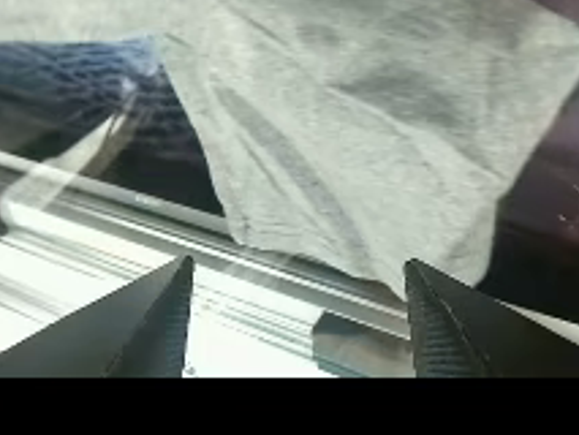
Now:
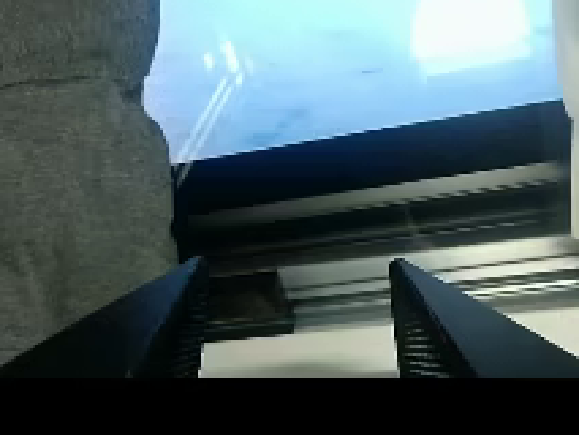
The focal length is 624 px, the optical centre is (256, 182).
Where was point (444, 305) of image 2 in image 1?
on the gripper
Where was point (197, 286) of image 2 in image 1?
on the gripper
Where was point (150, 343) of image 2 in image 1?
on the gripper
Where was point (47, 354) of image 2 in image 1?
on the gripper
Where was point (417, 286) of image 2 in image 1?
on the gripper
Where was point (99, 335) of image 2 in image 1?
on the gripper
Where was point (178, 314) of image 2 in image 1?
on the gripper
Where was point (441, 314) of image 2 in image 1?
on the gripper
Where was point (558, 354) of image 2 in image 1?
on the gripper
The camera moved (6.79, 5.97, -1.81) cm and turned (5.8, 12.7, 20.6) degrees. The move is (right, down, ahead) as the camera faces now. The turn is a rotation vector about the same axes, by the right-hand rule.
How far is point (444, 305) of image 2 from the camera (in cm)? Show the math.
Same point in image 1: it moves with the camera, so can't triangulate
Depth: about 13.3 cm
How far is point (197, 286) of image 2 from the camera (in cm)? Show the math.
Same point in image 1: it moves with the camera, so can't triangulate
Depth: about 15.2 cm
